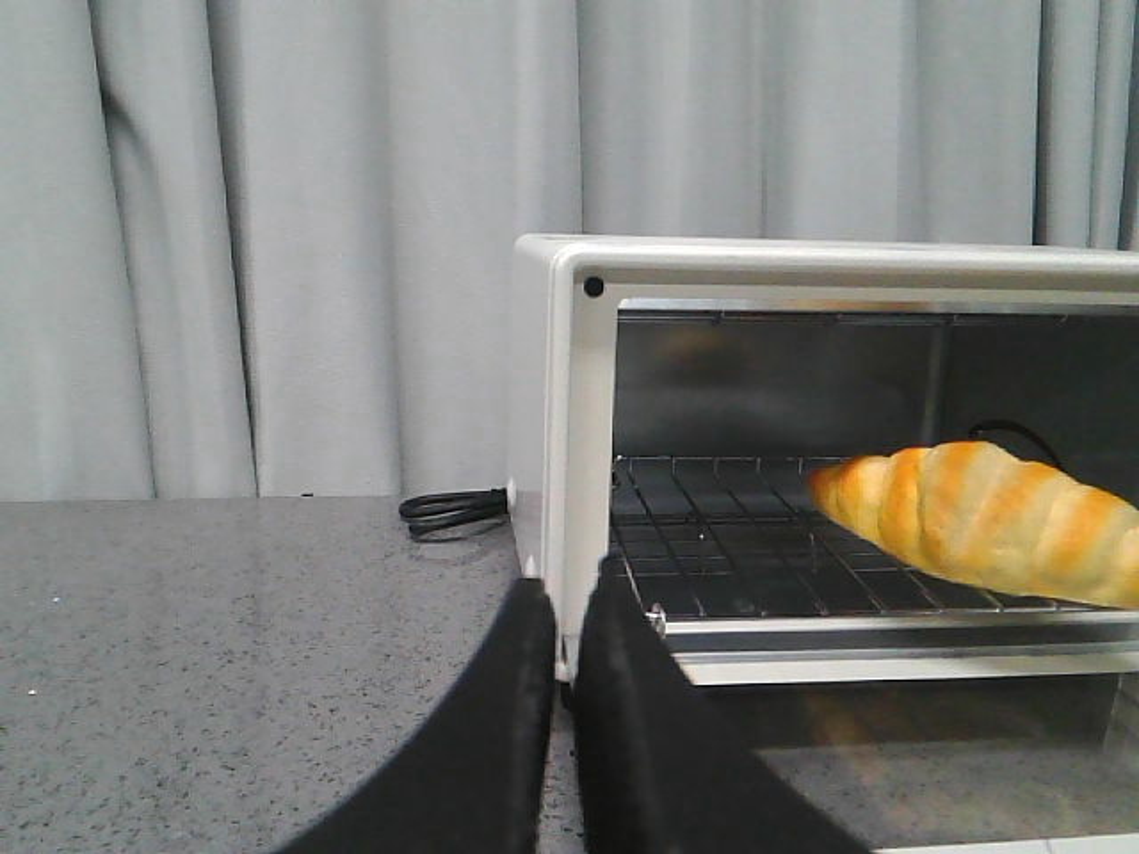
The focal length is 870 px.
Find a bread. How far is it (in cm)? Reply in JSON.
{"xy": [970, 515], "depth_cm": 33.4}
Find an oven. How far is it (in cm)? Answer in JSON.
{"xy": [694, 374], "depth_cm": 55.4}
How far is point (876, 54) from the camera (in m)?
0.655
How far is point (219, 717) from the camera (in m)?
0.377
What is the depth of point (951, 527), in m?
0.334
